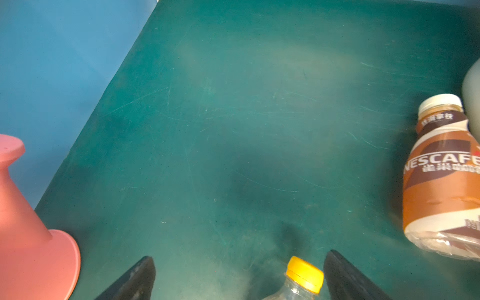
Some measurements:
hand lateral shift for the orange cap at (x=304, y=273): Right by 2.3 inches.
camera depth of the orange cap at (x=304, y=273): 5.6 inches.
Image-frame vertical shift to point the jaws at the orange cap at (x=304, y=273): Down.
